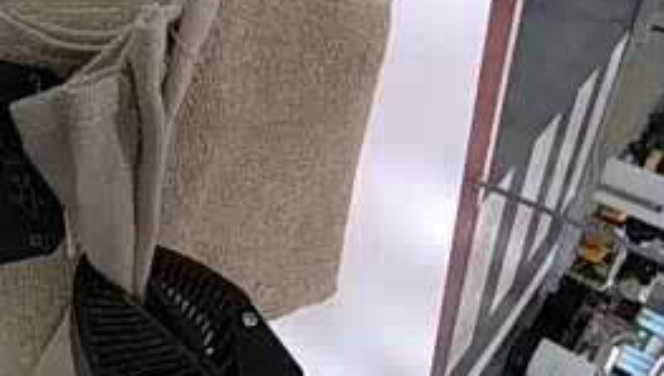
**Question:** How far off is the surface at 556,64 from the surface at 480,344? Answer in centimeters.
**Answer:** My estimate is 310.7 centimeters.

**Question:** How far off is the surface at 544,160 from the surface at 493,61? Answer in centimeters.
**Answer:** My estimate is 218.0 centimeters.

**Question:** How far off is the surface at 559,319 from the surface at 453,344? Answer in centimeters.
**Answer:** My estimate is 414.8 centimeters.

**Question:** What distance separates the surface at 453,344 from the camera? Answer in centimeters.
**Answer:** 487.8 centimeters, roughly.

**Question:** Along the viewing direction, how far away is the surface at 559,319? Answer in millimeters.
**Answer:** 8340 millimeters, roughly.

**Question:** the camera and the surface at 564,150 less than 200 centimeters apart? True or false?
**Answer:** false

